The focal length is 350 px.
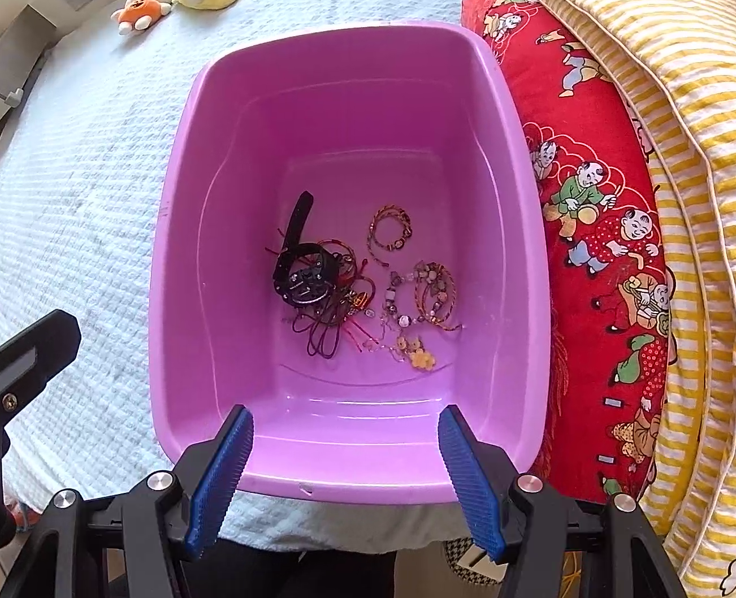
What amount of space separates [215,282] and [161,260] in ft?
0.219

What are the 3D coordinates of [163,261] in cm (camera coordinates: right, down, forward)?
(-13.9, -2.9, 20.8)

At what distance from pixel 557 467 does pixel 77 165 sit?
84.4 cm

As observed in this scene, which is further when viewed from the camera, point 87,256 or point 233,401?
point 87,256

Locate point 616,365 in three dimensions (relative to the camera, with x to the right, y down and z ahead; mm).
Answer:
(157, 37, 174)

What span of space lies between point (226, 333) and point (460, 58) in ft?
1.031

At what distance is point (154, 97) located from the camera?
1.512 feet

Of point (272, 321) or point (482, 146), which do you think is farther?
point (272, 321)

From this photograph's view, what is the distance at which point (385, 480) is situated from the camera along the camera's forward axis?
0.594ft

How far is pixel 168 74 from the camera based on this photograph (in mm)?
466

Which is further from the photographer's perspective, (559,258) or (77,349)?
(559,258)

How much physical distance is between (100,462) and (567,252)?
0.642 metres

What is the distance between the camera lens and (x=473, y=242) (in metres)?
0.306

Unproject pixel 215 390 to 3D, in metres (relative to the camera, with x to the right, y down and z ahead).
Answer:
(-0.123, 0.072, 0.254)

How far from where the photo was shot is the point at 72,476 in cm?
37.4

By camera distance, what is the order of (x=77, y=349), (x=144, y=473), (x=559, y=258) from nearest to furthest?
(x=77, y=349) < (x=559, y=258) < (x=144, y=473)

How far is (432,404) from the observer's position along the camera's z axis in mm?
353

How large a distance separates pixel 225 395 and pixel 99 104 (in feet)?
2.313

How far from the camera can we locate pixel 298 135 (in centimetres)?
36.4

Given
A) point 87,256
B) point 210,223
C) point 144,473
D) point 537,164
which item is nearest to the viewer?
point 537,164

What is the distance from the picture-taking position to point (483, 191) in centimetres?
26.5

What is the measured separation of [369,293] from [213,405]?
0.201 metres

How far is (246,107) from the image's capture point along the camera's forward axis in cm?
29.5
